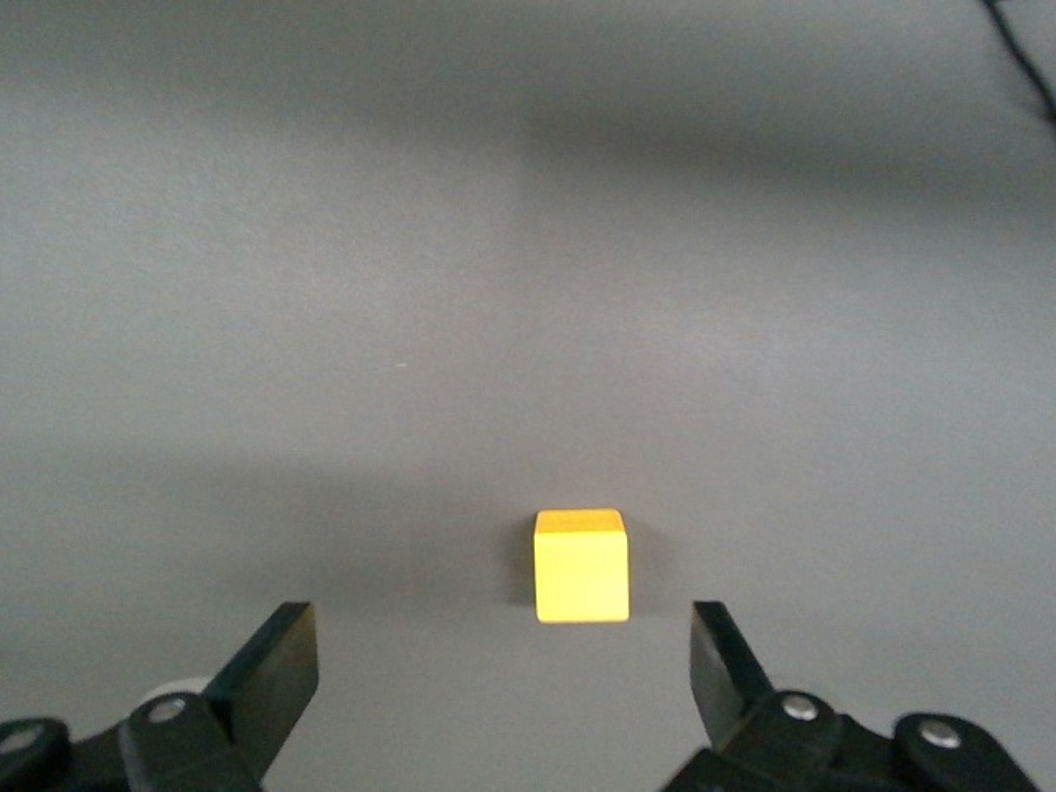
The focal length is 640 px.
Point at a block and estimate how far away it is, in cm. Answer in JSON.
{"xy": [581, 543], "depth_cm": 34.2}
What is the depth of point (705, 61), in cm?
37.4
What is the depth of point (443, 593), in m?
0.399
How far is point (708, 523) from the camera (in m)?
0.391
